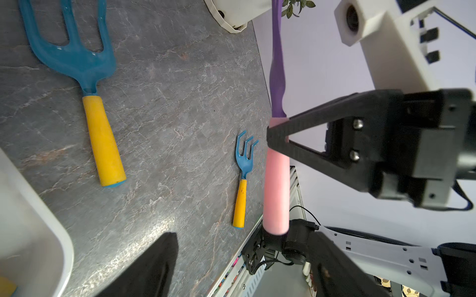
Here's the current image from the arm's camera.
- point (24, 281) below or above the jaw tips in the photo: below
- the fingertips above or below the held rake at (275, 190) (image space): below
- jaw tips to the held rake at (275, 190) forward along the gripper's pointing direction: 1.7 inches
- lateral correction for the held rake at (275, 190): 1.1 inches right
